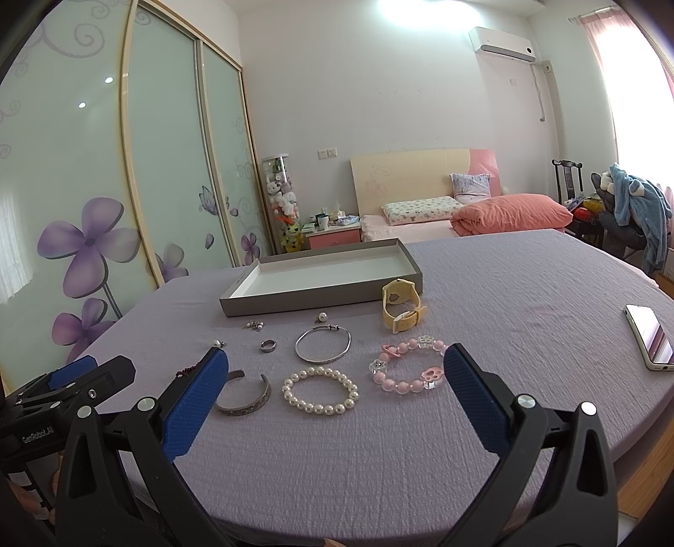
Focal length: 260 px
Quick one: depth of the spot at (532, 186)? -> Around 2.19 m
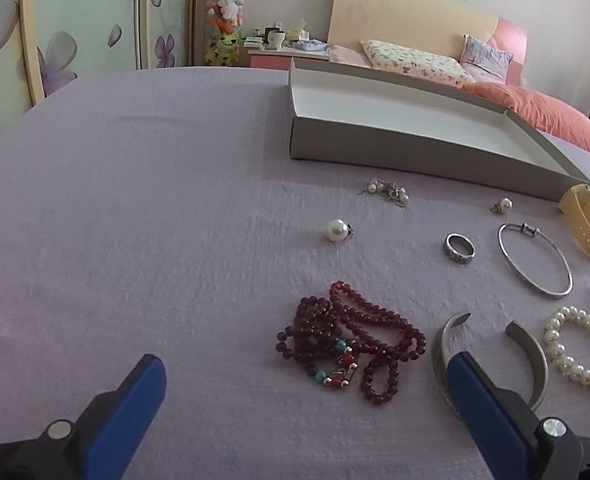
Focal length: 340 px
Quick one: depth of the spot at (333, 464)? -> Around 0.10 m
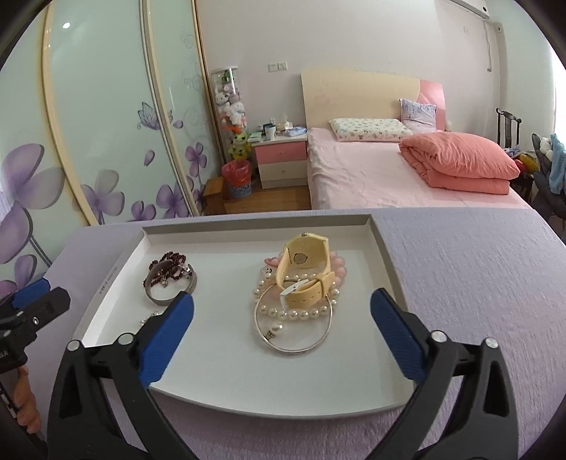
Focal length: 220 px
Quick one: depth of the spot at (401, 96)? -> Around 1.56 m
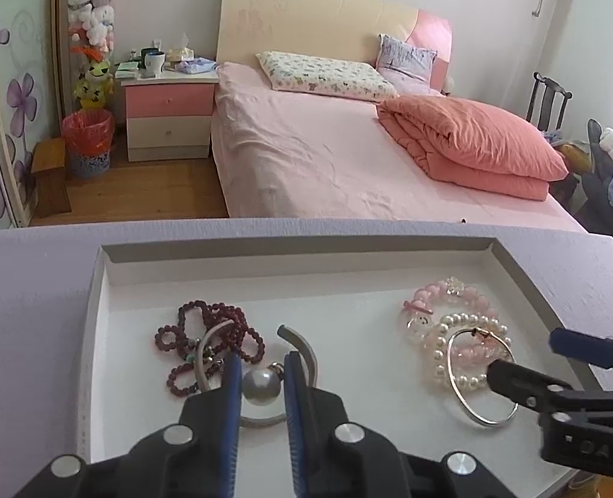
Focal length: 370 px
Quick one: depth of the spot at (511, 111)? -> Around 2.67 m
